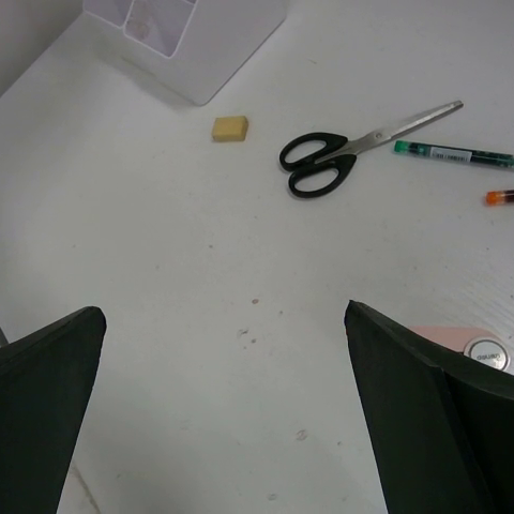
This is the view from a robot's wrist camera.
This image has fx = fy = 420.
Query: Is the scissors at pixel column 339, row 152 beyond where the jaws end up after a 9.6 cm advance along their pointing direction? (yes/no)
Result: Yes
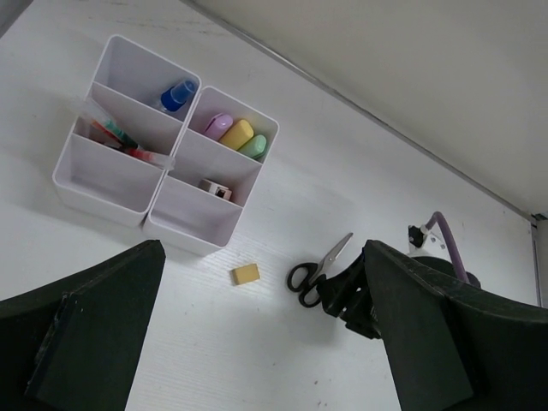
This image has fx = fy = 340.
Query: Is the blue-capped bottle at pixel column 180, row 94 beyond where the jaws end up after a 10 cm advance along their pointing direction? (yes/no)
Result: Yes
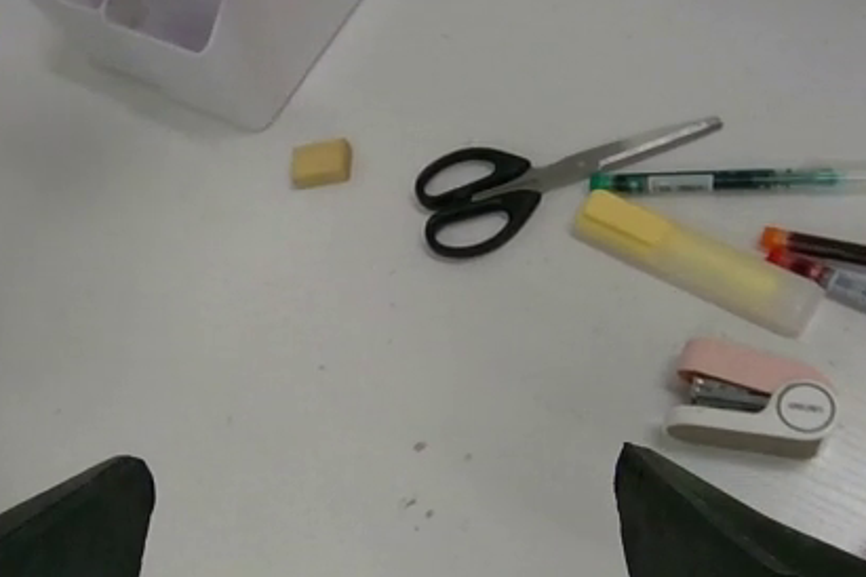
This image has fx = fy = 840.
Query: Is the scissors at pixel column 513, row 190 beyond where the jaws end up after a 20 cm advance along their pointing direction? (yes/no)
Result: Yes
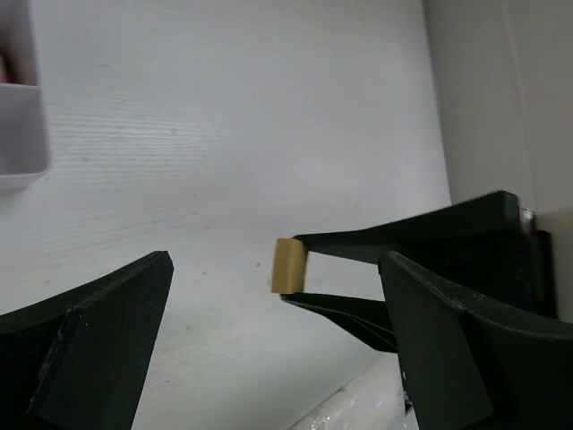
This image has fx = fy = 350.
Query: Is the small tan eraser block at pixel column 289, row 268 beyond where the jaws end up after a 1.5 cm advance along their pointing direction? (yes/no)
Result: Yes
